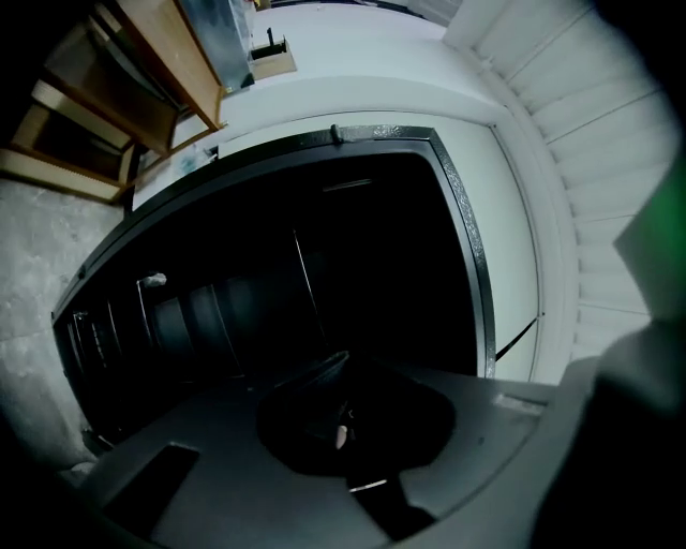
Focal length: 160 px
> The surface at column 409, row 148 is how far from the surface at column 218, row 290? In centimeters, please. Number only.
49.4
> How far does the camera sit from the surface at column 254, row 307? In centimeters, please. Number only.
37.6
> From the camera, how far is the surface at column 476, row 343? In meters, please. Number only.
0.126
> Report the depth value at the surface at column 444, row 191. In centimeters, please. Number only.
12.5
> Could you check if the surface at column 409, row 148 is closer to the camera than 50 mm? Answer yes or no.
No
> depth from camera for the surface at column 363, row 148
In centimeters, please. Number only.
11.6
